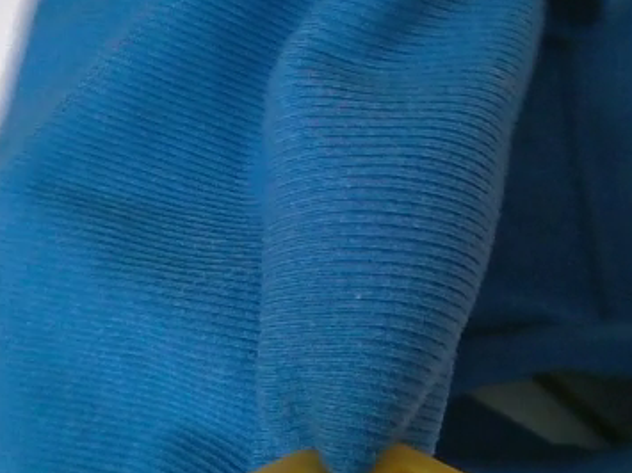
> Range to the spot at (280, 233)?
Approx. 9.9 cm.
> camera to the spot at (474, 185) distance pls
Approx. 9.5 cm.
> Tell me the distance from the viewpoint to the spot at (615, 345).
Approx. 16.3 cm.
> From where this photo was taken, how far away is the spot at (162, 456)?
Approx. 12.5 cm.
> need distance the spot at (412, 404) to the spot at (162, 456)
Approx. 5.7 cm.
